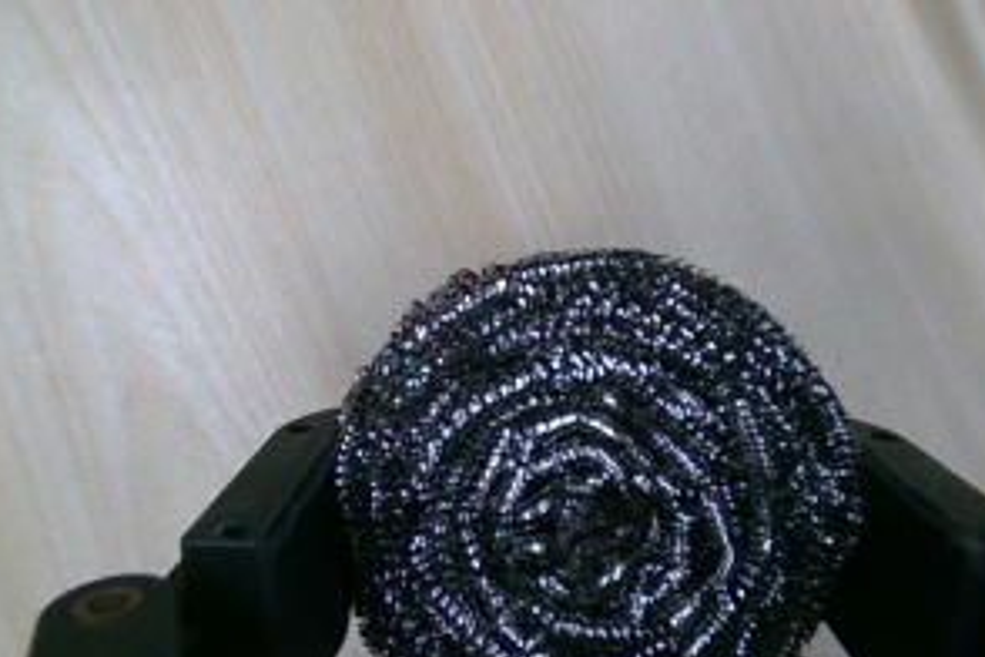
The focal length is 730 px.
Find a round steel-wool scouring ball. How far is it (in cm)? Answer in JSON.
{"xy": [594, 444], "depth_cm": 7.2}
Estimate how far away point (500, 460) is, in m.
0.072
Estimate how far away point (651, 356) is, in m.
0.073
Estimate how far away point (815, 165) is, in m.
0.126
